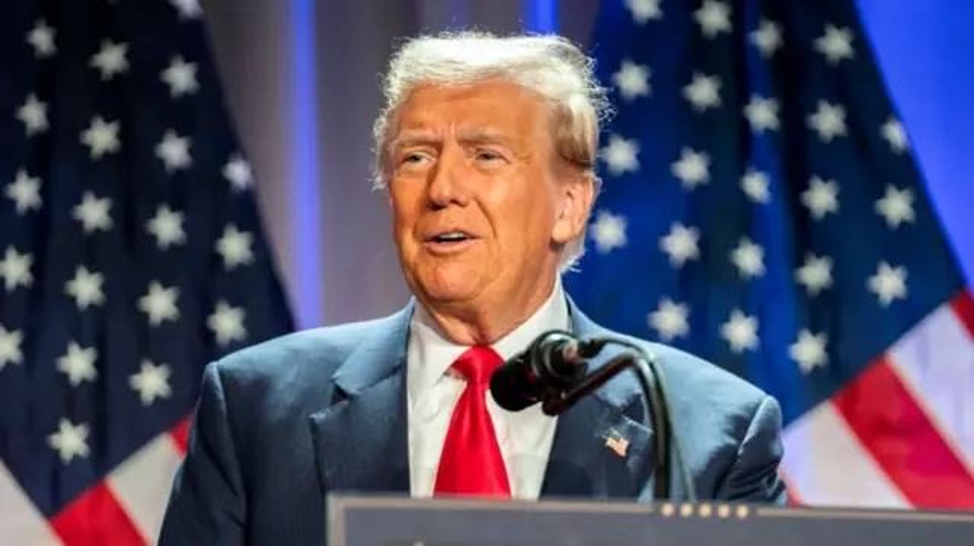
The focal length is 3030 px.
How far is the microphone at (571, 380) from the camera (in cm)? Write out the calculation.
Opposite edges: (491, 376), (696, 500)
Actual size across the line of sight ~ 22.2 cm
Size in the image = sqrt((696 - 491)**2 + (500 - 376)**2) = 240 px
Depth = focal length * actual size / size in the image = 3030 * 22.2 / 240 = 280.3 cm
